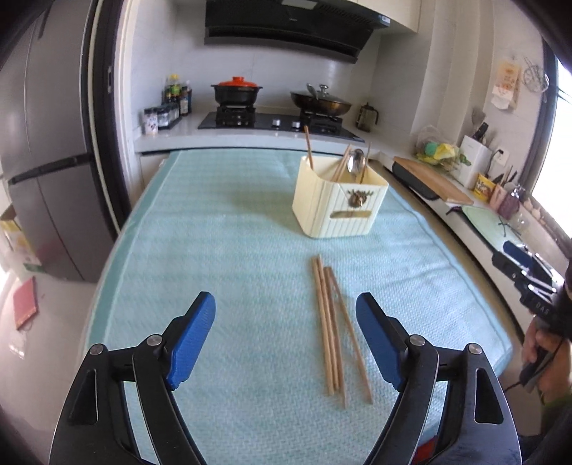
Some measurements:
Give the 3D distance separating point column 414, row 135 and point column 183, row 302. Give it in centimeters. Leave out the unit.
119.6
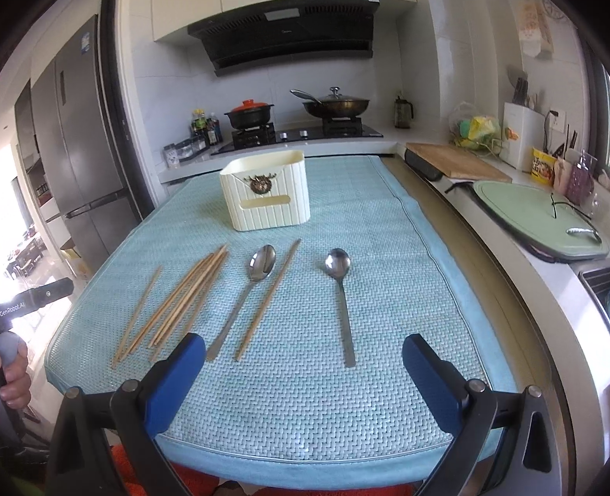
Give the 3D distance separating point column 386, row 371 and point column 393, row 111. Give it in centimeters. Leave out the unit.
142.1
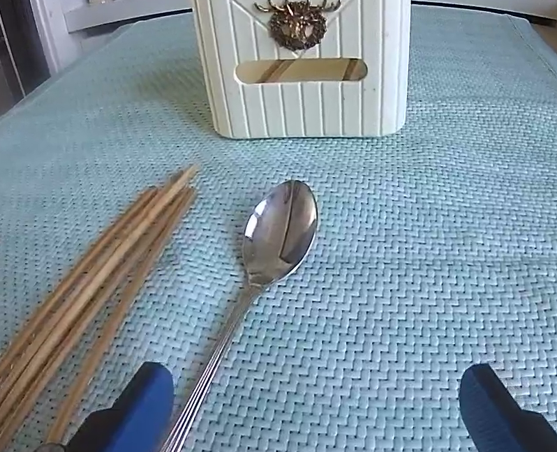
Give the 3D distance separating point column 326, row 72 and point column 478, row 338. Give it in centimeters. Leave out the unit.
20.8
